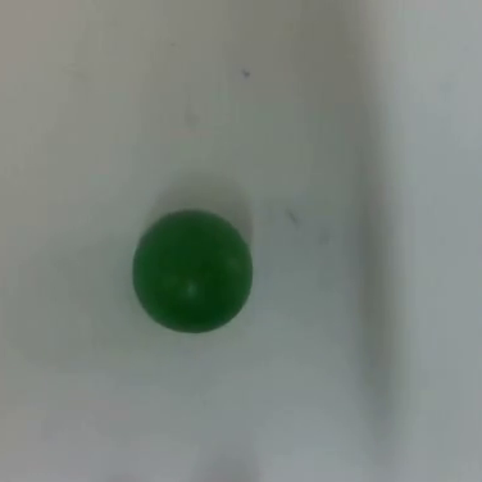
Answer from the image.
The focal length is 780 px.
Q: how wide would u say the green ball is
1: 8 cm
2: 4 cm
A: 2
